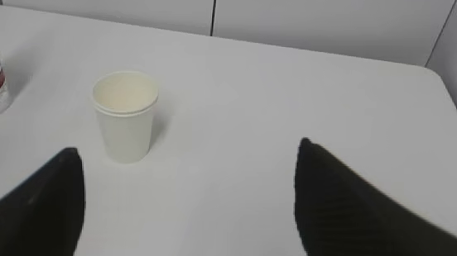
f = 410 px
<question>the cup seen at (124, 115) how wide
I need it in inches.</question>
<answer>About 2.5 in.</answer>
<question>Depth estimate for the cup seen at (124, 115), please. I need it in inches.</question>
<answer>About 16.5 in from the camera.</answer>
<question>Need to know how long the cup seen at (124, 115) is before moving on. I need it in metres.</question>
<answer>About 0.108 m.</answer>
